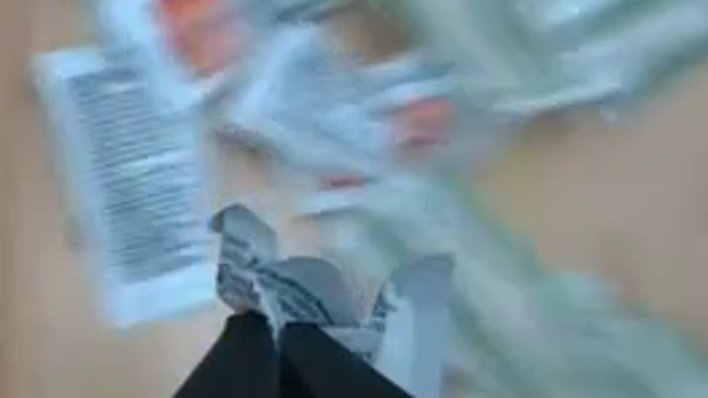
Operator: whats closer to the camera the surface at 12,342 or the surface at 367,170
Robot: the surface at 12,342
Operator: distance from camera to the surface at 289,240? In centimetres, please.
Robot: about 20.2 centimetres
Operator: please estimate depth for the surface at 36,151
In centimetres, please.
Robot: about 18.4 centimetres
Operator: At what distance from the camera does the surface at 687,95 appear? In centimetres, please.
Robot: about 25.5 centimetres
Operator: Please compute the straight-line distance between the surface at 12,342 and the surface at 687,95. In centimetres, please.
Robot: about 18.9 centimetres
